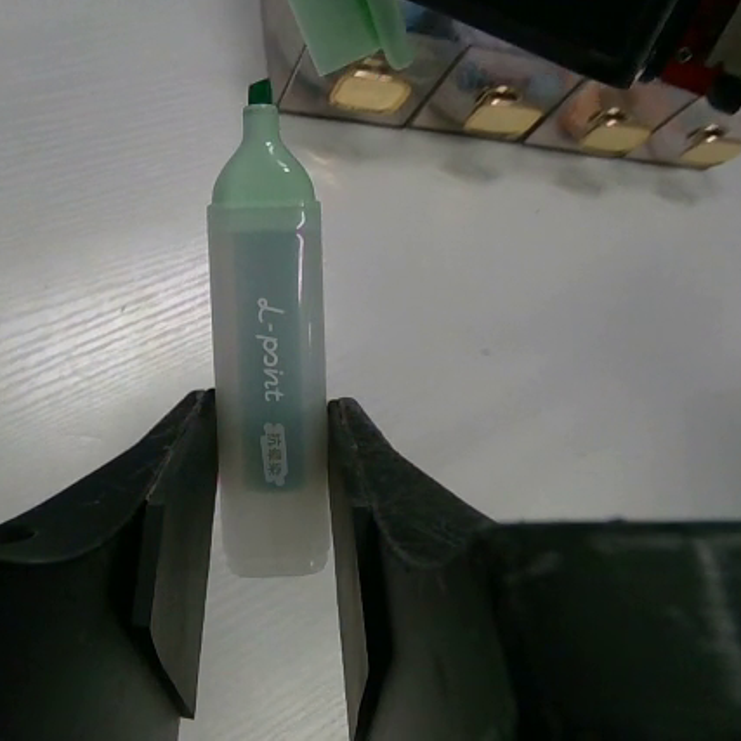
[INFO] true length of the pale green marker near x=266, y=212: 10.6 centimetres
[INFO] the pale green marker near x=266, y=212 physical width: 2.3 centimetres
